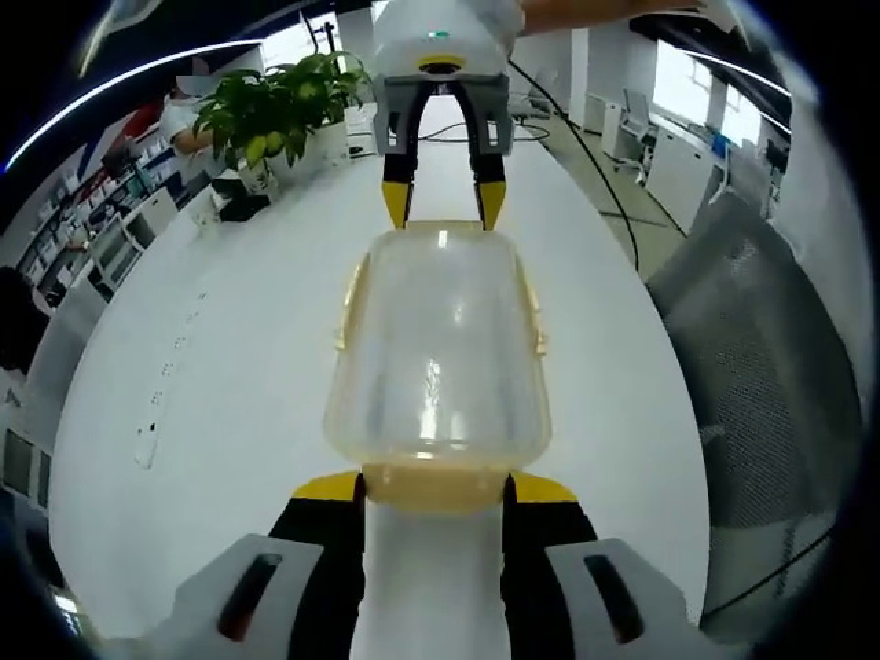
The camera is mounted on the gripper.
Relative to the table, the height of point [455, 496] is 7.9 centimetres.
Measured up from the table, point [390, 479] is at 8.4 centimetres.
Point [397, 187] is 11.7 centimetres above the table.
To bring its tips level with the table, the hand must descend 7.8 centimetres.
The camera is 20.8 centimetres above the table.
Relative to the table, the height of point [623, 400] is 0.0 centimetres.
